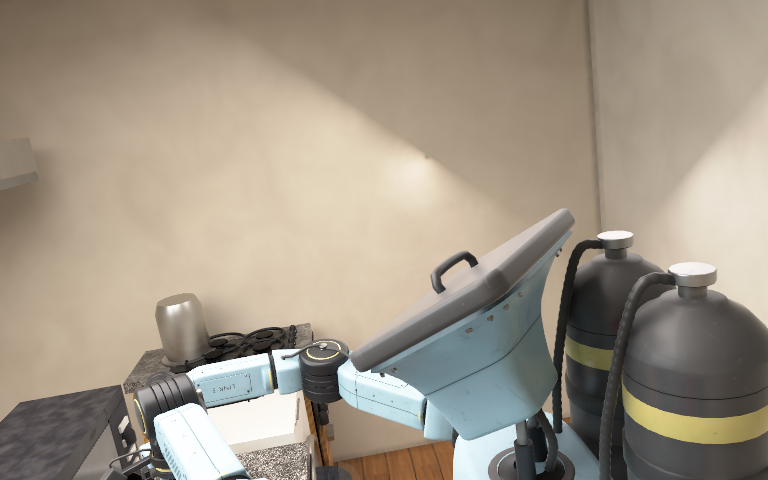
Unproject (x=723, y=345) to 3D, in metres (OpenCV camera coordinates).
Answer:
(0.314, 0.098, 0.554)

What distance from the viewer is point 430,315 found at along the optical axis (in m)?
0.565

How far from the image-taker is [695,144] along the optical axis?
2374 millimetres

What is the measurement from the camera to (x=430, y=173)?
3.166 metres

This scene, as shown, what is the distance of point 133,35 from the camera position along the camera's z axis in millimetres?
2861

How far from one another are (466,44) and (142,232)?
1.911 meters

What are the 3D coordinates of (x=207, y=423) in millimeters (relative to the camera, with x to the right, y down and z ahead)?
(-208, 216, 705)

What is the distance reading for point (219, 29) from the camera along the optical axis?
9.505 feet

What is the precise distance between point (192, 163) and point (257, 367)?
2.145 m

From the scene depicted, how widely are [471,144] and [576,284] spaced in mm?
2474

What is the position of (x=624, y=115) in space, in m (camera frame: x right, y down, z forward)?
(1.159, -0.600, 2.886)

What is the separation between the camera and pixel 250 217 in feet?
10.210

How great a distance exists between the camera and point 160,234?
3.080 m

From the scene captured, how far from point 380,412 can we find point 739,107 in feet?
5.906

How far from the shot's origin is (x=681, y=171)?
249.7 cm

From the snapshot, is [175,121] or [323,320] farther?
[323,320]

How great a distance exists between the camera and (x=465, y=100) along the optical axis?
310.2 centimetres

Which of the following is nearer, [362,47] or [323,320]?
[362,47]

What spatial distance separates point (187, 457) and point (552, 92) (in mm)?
2903

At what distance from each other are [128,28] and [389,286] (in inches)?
71.81

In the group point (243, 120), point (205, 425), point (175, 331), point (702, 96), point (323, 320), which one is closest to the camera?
point (205, 425)

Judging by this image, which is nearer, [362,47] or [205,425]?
[205,425]

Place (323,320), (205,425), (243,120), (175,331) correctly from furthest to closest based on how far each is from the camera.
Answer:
(323,320)
(243,120)
(175,331)
(205,425)
